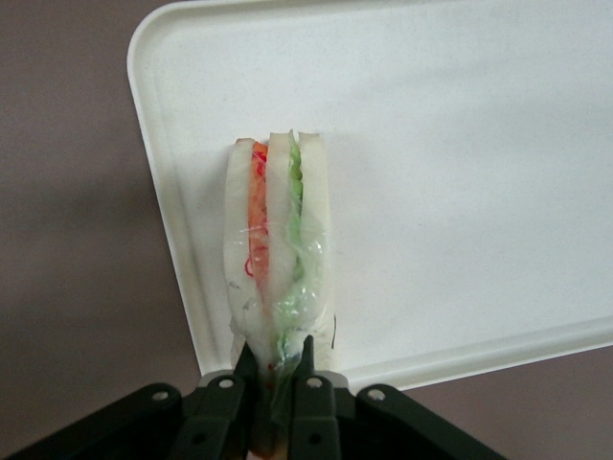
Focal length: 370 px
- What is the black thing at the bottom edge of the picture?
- It is a black gripper with two jaws.
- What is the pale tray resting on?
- The tray is resting on a plain brownish surface.
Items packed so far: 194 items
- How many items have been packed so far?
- 194 items
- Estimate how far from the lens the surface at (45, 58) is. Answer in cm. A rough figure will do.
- Roughly 20 centimetres.
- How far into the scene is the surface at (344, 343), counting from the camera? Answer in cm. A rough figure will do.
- Roughly 27 centimetres.
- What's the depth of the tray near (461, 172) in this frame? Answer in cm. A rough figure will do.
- Roughly 25 centimetres.
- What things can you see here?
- A wrapped sandwich, a white tray, a black gripper and a brownish surface.
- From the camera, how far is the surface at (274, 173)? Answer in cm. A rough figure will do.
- Roughly 15 centimetres.
